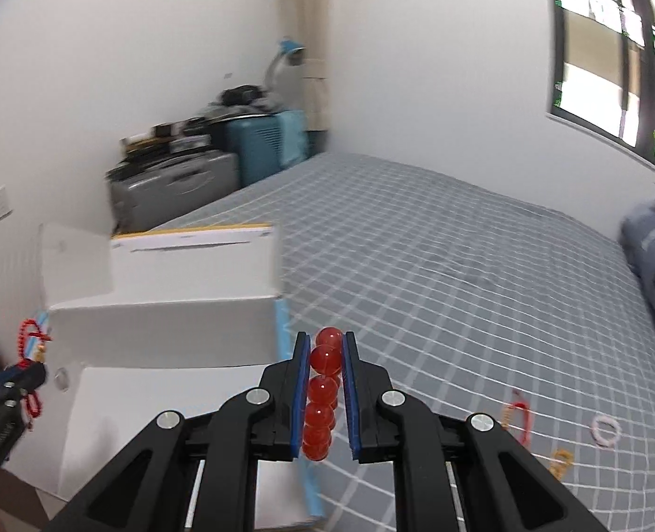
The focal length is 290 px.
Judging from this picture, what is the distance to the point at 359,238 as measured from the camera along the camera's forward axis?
0.73 meters

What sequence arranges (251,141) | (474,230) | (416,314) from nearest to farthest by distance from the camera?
1. (416,314)
2. (474,230)
3. (251,141)

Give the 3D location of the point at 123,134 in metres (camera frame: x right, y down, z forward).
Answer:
(-0.732, -0.477, 0.768)

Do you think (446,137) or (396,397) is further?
(446,137)

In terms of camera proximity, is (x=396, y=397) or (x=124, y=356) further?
(x=124, y=356)

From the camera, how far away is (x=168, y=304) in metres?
0.29

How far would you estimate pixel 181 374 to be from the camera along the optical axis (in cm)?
34.0

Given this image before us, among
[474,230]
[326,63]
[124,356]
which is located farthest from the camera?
[326,63]

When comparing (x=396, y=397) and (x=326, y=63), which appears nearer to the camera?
(x=396, y=397)

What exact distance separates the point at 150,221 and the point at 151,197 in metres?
0.07

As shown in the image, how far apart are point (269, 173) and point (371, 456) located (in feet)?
3.83

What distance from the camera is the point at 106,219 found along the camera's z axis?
2.727ft

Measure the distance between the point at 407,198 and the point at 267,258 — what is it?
601 millimetres

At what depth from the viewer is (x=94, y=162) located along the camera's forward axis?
71.5cm

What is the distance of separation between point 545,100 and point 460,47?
0.39 metres

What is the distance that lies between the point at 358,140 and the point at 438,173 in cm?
40.0

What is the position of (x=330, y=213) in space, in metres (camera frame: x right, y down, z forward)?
(0.010, -0.155, 0.843)

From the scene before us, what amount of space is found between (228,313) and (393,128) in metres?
1.11

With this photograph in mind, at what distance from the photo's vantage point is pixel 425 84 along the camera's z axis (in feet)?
3.17

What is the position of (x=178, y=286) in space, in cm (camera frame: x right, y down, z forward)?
(-28.4, 3.7, 49.8)

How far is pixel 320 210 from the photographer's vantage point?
2.824 feet

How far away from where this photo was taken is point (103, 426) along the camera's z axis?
24.6 cm

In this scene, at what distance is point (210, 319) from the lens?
31.0 centimetres
